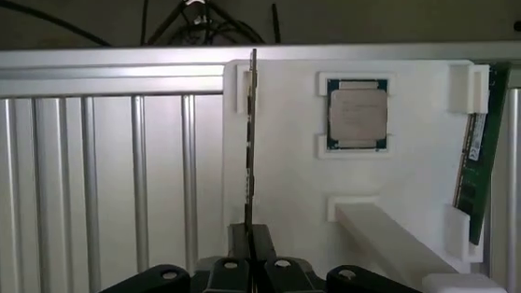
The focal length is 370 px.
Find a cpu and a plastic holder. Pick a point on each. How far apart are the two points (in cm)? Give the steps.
Cpu: at (358, 114), depth ≈ 26.6 cm
Plastic holder: at (297, 149), depth ≈ 27.8 cm
Offset in the image plane ≈ 5.0 cm
Depth offset = 27.8 - 26.6 = 1.2 cm
Distance = √(offset in the image plane² + depth offset²) = √(5.0² + 1.2²) = 5.1 cm
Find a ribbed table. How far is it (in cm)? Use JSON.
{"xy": [63, 177], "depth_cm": 28.7}
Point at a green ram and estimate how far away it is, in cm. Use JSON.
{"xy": [474, 149], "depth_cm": 27.0}
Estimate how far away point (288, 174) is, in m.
0.279
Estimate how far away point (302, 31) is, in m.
1.143
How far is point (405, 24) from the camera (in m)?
1.148
